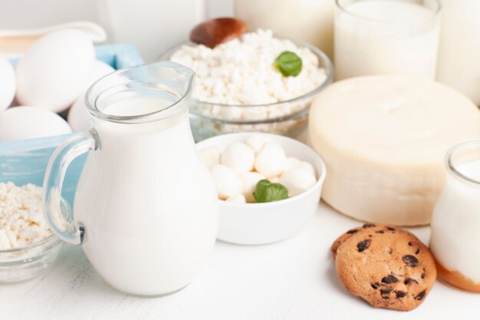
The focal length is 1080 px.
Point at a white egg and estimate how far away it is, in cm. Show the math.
Location: (54, 70)
Edges: (25, 103), (85, 34)
Size in the image = √((85 - 25)² + (103 - 34)²) = 91 px
Physical size ≈ 5.8 cm
Depth = focal length · physical size / size in the image = 1080 · 5.8 / 91 = 68.8 cm
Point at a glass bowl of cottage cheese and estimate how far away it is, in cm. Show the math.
Location: (251, 84)
Edges: (161, 58), (331, 81)
Size in the image = √((331 - 161)² + (81 - 58)²) = 172 px
Physical size ≈ 11.5 cm
Depth = focal length · physical size / size in the image = 1080 · 11.5 / 172 = 72.2 cm
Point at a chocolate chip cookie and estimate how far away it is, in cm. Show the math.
Location: (385, 266)
Edges: (333, 242), (431, 288)
Size in the image = √((431 - 333)² + (288 - 242)²) = 108 px
Physical size ≈ 6.0 cm
Depth = focal length · physical size / size in the image = 1080 · 6.0 / 108 = 60.0 cm
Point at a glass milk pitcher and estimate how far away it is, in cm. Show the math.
Location: (138, 183)
Edges: (133, 68), (143, 294)
Size in the image = √((143 - 133)² + (294 - 68)²) = 226 px
Physical size ≈ 12.0 cm
Depth = focal length · physical size / size in the image = 1080 · 12.0 / 226 = 57.3 cm
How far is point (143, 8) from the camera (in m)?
0.807
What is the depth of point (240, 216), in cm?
63.5
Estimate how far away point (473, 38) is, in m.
0.758
